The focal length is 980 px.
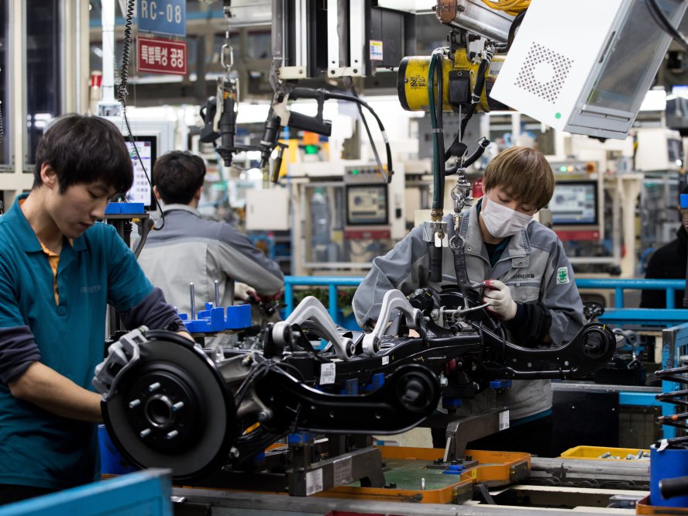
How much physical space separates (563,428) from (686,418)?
1808mm

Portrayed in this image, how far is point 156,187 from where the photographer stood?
4.19 m

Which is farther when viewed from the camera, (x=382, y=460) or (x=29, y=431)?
(x=382, y=460)

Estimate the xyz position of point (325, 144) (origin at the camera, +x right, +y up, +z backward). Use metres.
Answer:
(-0.21, 1.26, -10.95)

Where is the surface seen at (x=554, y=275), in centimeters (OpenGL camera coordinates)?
(65, -5, -306)

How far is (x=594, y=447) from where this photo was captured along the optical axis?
3.14 m

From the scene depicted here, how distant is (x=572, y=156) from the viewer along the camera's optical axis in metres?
9.15

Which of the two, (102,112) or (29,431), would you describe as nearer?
(29,431)

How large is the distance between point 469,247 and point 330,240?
6551mm

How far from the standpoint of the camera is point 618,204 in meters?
9.14

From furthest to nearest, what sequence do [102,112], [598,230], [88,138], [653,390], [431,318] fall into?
[598,230] > [102,112] > [653,390] > [431,318] > [88,138]

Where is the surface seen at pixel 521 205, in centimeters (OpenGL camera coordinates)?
(53, 15, -291)

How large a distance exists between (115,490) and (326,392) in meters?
0.91

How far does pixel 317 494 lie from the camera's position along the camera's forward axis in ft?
7.63

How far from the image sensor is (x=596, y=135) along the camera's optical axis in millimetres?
2401

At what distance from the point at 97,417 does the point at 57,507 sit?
27.8 inches

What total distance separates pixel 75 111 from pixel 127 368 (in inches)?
154

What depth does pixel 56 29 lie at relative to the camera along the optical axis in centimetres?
549

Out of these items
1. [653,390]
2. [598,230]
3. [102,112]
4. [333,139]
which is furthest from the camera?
[333,139]

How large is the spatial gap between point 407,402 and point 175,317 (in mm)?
659

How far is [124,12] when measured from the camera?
206 inches

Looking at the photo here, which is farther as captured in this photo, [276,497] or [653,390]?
[653,390]

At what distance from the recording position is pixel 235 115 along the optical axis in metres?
4.30
